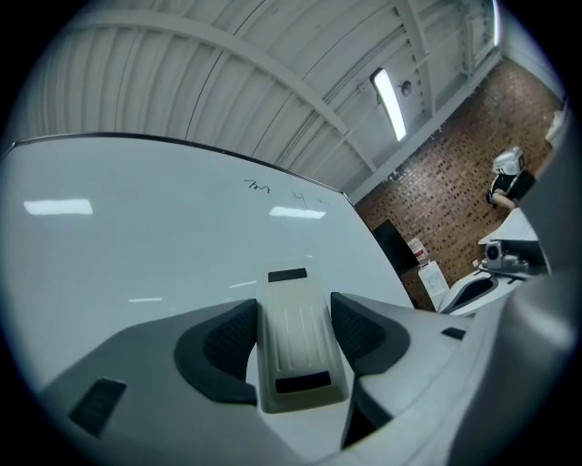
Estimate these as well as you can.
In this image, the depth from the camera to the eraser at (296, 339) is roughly 7.4 cm.
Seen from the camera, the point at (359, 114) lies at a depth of 131.6 cm.
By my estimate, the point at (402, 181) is 197.0 cm from the camera.
